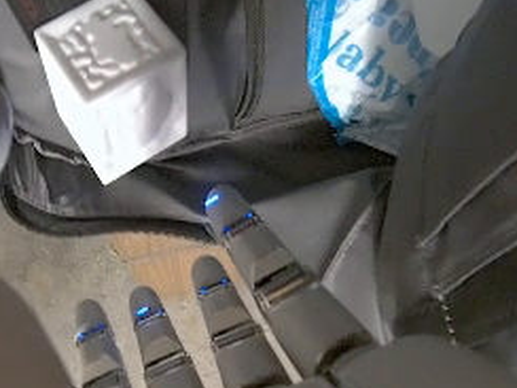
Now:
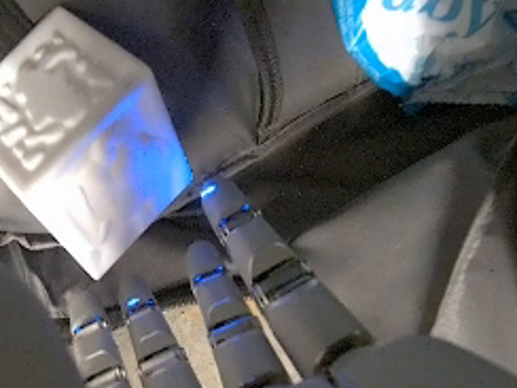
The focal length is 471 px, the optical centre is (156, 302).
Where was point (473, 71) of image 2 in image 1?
[383, 126]
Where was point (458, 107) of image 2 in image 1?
[368, 148]
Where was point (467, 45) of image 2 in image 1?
[380, 107]
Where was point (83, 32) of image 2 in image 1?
[143, 6]
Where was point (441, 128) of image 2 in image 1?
[353, 159]
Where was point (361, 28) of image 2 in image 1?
[320, 72]
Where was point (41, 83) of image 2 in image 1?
[107, 32]
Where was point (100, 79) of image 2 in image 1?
[150, 44]
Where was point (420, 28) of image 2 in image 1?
[355, 85]
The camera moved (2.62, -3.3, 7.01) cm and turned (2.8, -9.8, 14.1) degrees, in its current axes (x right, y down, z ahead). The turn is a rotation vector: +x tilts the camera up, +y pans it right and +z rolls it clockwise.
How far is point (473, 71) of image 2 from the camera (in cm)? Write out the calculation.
Match in image 1: (383, 126)
Lens distortion: small, but non-square pixels can throw off triangulation
Depth ≈ 18.7 cm
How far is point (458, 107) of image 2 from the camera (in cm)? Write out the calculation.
Match in image 1: (368, 148)
Lens distortion: small, but non-square pixels can throw off triangulation
Depth ≈ 21.5 cm
